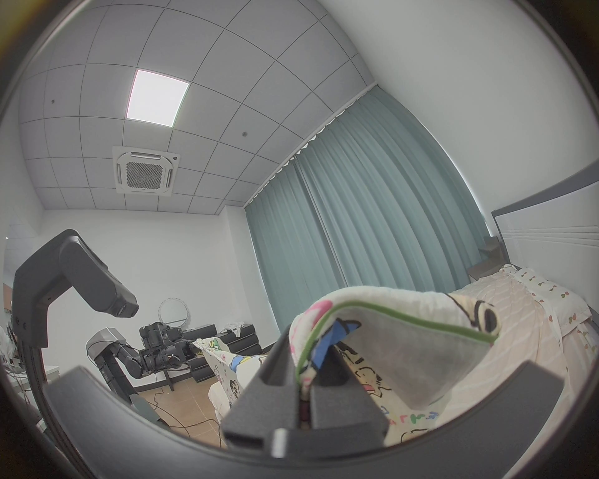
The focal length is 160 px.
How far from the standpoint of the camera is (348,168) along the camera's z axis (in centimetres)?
192.5

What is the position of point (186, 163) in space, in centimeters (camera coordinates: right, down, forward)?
(-160.3, -108.0, 186.2)

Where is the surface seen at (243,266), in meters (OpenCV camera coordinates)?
(-1.042, 0.509, 2.917)

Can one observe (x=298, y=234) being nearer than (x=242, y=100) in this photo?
No

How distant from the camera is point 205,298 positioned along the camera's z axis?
2.52 meters

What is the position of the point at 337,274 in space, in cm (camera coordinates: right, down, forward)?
(49.7, 46.0, 205.3)

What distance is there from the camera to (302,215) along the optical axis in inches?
95.45

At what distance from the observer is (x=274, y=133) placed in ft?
6.59

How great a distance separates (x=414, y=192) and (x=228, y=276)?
327.9cm

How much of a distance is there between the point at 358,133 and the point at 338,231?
1.33 m

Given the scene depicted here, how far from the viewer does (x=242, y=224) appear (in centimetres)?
330.1

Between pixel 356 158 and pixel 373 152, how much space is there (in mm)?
225

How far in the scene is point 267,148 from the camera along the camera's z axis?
2241 mm

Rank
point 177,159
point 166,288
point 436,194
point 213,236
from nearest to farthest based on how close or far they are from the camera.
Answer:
point 436,194 < point 177,159 < point 166,288 < point 213,236

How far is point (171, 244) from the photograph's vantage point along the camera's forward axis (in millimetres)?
2467

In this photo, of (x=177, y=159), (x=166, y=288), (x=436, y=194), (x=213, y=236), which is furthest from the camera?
(x=213, y=236)

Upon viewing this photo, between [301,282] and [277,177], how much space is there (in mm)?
1868

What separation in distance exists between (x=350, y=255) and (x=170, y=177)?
280.1cm

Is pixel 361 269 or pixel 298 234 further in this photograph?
pixel 298 234

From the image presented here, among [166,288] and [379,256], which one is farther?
[166,288]

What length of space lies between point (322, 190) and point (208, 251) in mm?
2428

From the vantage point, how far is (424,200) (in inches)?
54.43

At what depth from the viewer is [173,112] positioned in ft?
3.81
